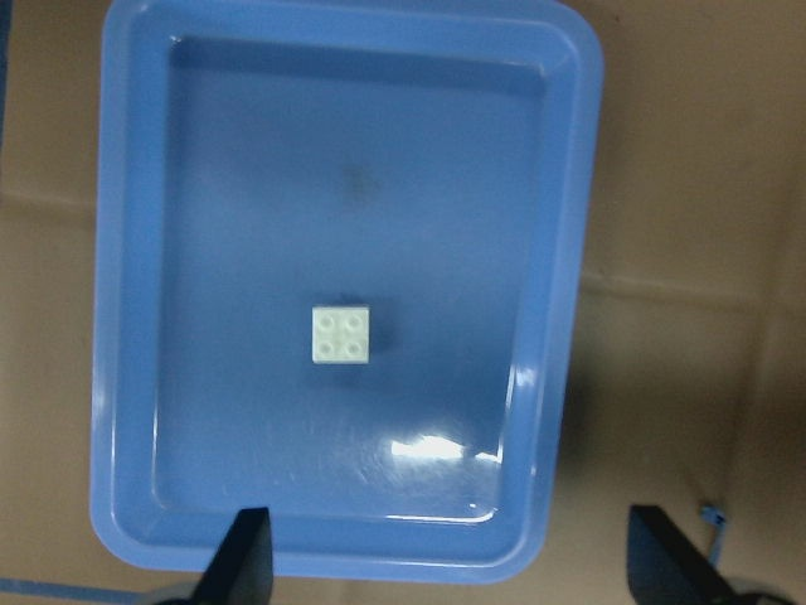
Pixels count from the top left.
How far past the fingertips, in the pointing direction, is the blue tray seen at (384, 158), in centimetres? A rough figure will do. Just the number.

21

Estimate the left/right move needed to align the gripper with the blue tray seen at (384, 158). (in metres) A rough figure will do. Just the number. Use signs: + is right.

-0.03

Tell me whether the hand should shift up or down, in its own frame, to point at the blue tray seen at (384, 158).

up

